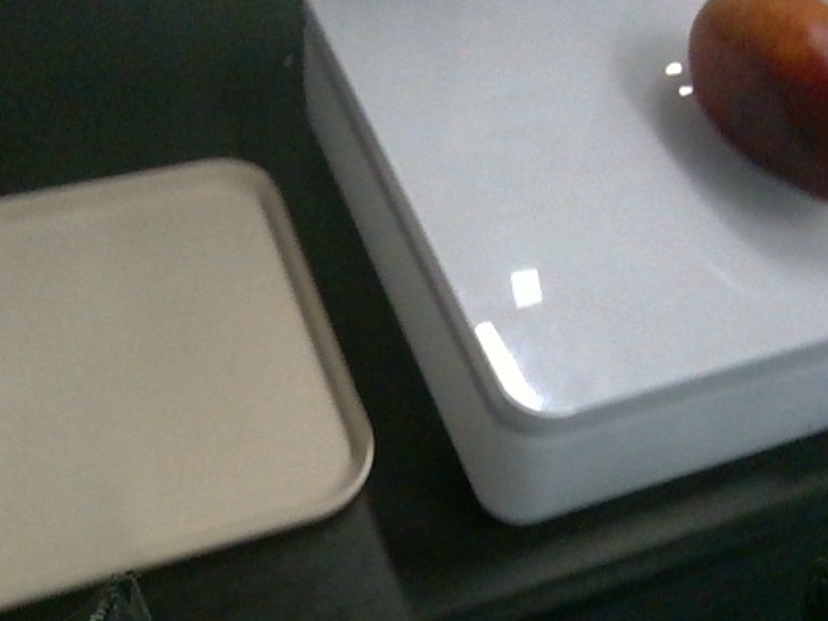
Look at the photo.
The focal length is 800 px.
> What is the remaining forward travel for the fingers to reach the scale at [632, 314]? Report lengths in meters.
0.195 m in the pointing direction.
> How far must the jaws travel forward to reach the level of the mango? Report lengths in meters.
Still 0.233 m.
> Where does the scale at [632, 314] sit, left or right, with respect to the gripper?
Right.
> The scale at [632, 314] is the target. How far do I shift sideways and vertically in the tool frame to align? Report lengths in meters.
Shift 0.077 m right and 0.040 m down.
